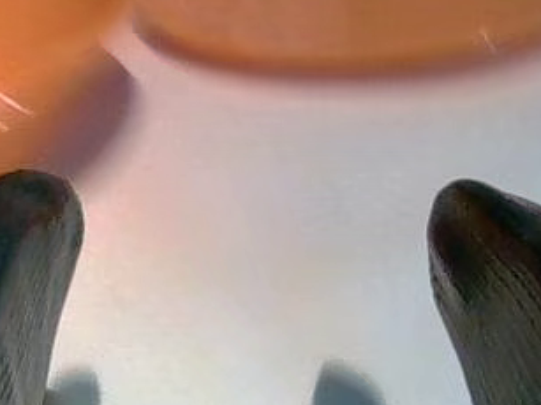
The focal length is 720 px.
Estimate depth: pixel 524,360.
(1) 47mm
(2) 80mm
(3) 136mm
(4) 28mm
(2) 80mm
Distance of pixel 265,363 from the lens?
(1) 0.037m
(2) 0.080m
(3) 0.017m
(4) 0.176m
(4) 0.176m
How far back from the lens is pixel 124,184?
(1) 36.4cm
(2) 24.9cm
(2) 24.9cm
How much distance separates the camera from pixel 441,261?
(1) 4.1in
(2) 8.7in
(1) 4.1in
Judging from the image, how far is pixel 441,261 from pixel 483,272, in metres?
0.014m
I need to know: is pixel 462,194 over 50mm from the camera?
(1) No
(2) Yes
(2) Yes
